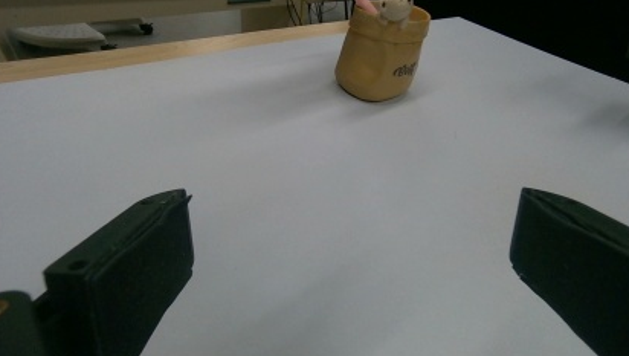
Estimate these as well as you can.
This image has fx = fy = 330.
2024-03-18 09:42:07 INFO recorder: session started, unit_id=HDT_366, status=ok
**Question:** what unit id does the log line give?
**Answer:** the unit id is HDT_366.

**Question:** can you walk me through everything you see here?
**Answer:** a mostly bare white tabletop fills the view, with a dark gripper finger on each side. near the far edge there's a tan pouch-like container with dark lettering and what looks like a small plush toy poking out of the top. behind the table you can make out a wheeled chair base and some cables.

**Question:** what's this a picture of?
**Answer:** a robot gripper's view over a nearly empty white table with a tan soft-looking container near the back.

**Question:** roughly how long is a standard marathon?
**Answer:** about 42.2 km, or 26.2 miles

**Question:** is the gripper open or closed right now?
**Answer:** it's open, with a wide gap between its two fingers.

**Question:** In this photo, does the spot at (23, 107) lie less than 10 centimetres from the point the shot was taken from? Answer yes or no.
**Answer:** no

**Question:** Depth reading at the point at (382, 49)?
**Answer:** About 29.9 centimetres.

